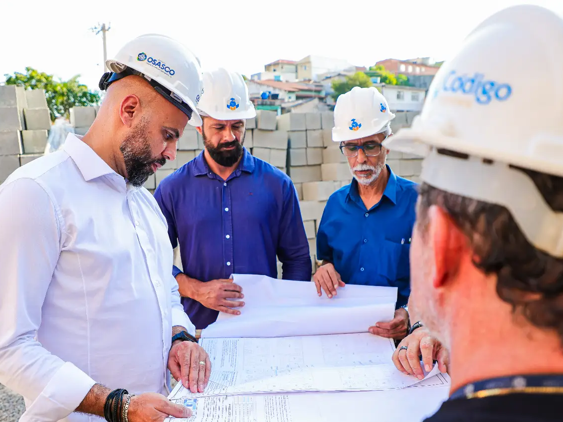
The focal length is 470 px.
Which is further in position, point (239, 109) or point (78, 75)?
point (78, 75)

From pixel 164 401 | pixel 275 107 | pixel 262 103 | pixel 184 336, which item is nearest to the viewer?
pixel 164 401

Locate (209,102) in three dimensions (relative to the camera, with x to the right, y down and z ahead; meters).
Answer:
(-0.49, -0.74, 3.15)

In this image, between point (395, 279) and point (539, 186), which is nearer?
point (539, 186)

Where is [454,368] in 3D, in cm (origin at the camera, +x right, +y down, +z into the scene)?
(29, 27, 80)

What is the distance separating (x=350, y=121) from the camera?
2.92 meters

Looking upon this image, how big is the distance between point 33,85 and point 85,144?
21369 mm

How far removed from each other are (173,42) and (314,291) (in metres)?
1.33

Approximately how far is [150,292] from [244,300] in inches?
23.3

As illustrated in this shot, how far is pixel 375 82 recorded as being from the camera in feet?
117

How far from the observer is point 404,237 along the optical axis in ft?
8.79

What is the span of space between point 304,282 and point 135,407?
3.54 ft

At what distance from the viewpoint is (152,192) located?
650cm

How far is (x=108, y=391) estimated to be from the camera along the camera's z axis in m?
1.53

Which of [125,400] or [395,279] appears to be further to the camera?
[395,279]

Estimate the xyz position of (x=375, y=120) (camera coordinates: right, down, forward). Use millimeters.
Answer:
(580, -560, 2905)

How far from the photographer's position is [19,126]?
19.5 feet

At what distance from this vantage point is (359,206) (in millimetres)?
2831

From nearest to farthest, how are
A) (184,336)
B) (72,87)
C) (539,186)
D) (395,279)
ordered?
(539,186), (184,336), (395,279), (72,87)

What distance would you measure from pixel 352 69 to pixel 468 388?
175 ft

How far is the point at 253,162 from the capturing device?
330cm

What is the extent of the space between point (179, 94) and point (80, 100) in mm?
24669

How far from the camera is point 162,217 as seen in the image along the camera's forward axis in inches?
90.8
